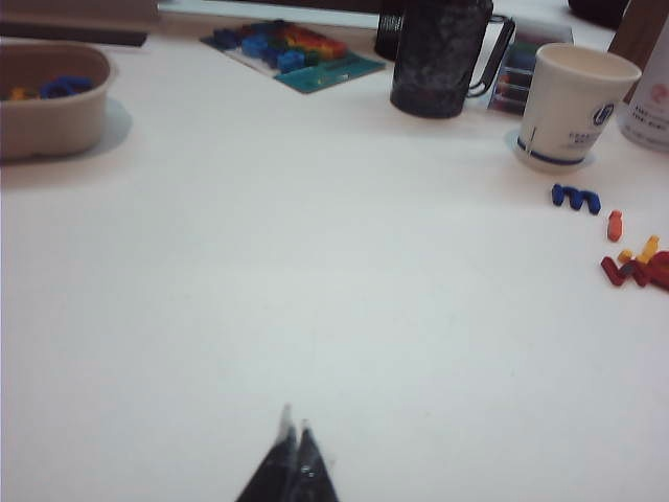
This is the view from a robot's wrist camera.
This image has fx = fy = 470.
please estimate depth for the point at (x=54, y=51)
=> 37.1 cm
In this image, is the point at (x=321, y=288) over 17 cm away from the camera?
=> yes
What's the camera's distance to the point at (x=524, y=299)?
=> 27.7 cm
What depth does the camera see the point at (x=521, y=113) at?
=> 47.4 cm
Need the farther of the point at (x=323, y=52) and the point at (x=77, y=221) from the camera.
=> the point at (x=323, y=52)
